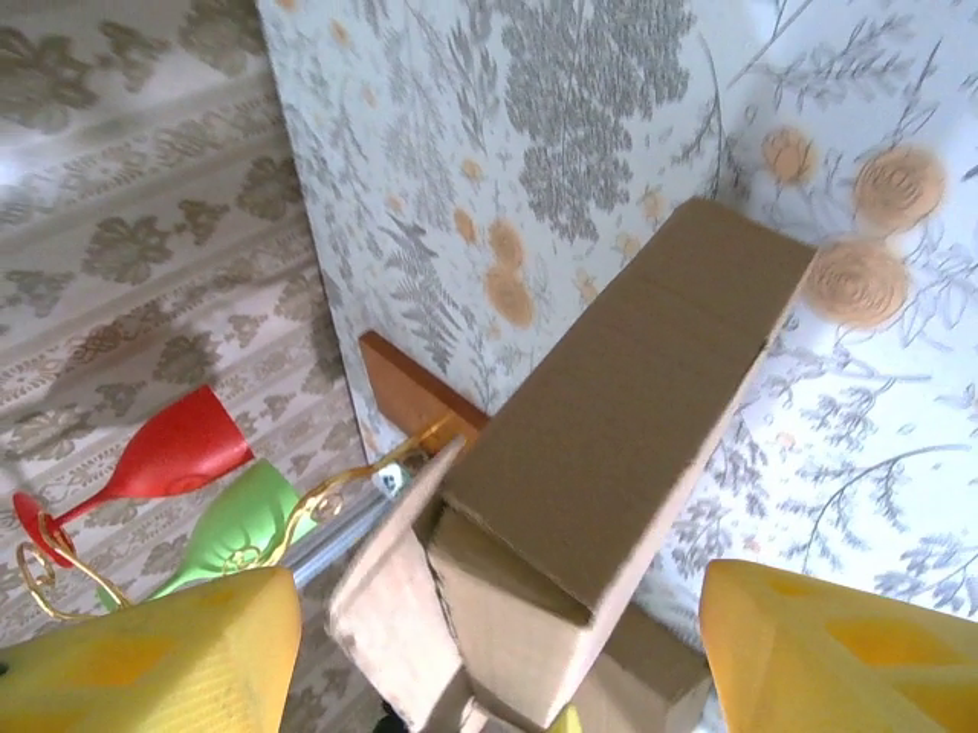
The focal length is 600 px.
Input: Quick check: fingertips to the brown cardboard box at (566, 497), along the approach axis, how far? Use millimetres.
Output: 55
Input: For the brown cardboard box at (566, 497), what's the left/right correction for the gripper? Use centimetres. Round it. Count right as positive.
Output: 2
